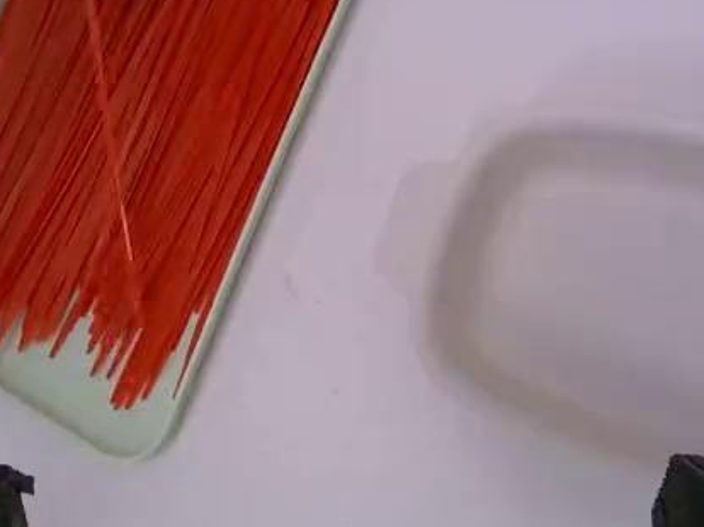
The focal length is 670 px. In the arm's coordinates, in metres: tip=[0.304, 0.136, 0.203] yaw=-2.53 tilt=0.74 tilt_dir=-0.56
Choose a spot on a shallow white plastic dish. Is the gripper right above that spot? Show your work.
Shallow white plastic dish: at (56, 386)
Going straight down, the gripper lands at: (519, 429)
Offset right in the picture: about -0.273 m
Offset up in the picture: about 0.024 m
Picture right, in the arm's axes = (cos(yaw), sin(yaw)) = (cos(-2.53), sin(-2.53)) = (-0.819, -0.574)
Picture up, in the arm's axes = (-sin(yaw), cos(yaw)) = (0.574, -0.819)
Move = offset right * picture right + offset up * picture up = -0.273 * (-0.819, -0.574) + 0.024 * (0.574, -0.819) = (0.237, 0.137) m
Goal = tip + move = (0.304, 0.136) + (0.237, 0.137) = (0.541, 0.273) m
Length of the move = sqrt(0.237^2 + 0.137^2) = 0.274 m
Lined up (within 0.02 m)? 0.274 >= 0.02, so no
